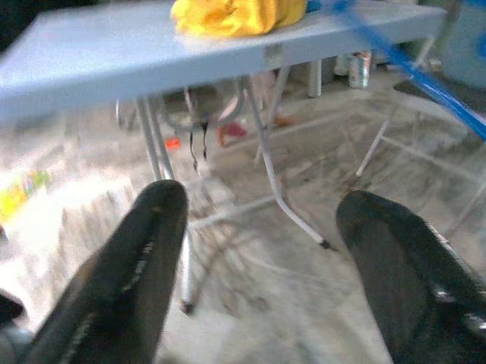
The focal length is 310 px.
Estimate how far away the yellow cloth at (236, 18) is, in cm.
54.2
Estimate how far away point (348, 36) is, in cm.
50.3
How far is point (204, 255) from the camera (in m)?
1.06
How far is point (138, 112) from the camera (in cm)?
81.2
